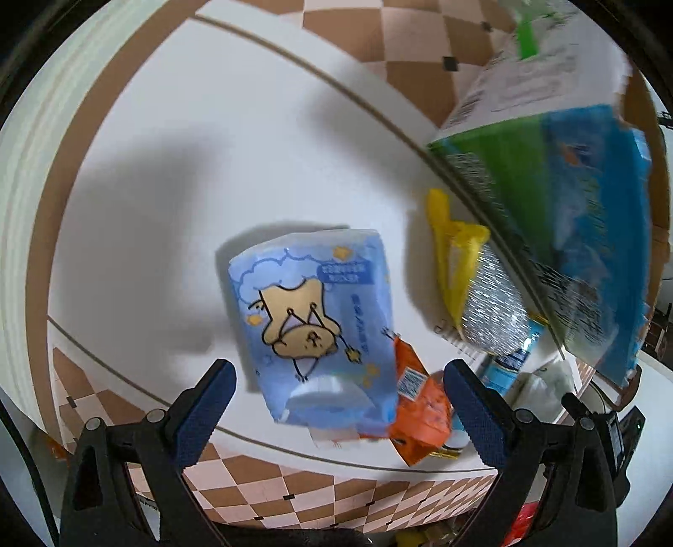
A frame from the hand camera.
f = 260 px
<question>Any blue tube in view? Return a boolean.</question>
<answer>True</answer>
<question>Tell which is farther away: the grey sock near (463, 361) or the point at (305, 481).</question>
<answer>Not found</answer>
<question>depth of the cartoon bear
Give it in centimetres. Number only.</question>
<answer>10.1</answer>
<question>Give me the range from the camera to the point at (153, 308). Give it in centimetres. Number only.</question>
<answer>11.0</answer>
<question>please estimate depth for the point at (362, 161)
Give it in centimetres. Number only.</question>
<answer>11.4</answer>
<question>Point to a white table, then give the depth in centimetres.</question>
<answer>(189, 147), 9.1 cm</answer>
